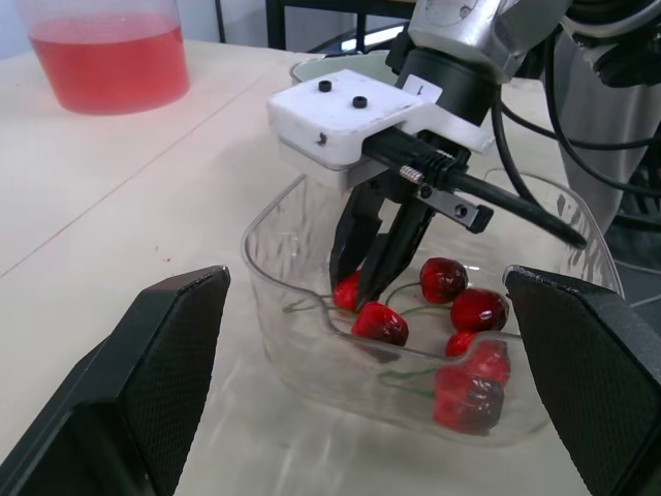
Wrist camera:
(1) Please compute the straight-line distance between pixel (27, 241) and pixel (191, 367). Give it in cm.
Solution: About 30.5cm.
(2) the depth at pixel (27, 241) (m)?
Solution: About 0.301m.
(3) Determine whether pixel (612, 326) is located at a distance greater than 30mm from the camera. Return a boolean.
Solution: True
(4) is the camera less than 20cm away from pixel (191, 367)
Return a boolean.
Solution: True
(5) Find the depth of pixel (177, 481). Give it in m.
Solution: About 0.070m.
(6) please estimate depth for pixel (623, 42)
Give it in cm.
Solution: About 24.2cm.
